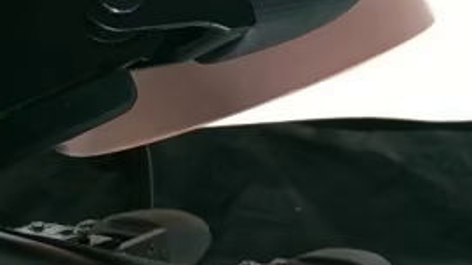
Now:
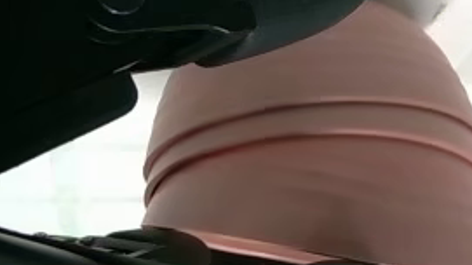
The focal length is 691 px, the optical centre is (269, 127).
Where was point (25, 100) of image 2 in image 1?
on the gripper
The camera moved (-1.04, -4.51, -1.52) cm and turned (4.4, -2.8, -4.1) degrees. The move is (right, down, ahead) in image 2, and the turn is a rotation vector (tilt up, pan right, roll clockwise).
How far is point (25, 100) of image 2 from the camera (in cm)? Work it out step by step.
In image 1: it moves with the camera, so can't triangulate
Estimated depth: about 8.3 cm
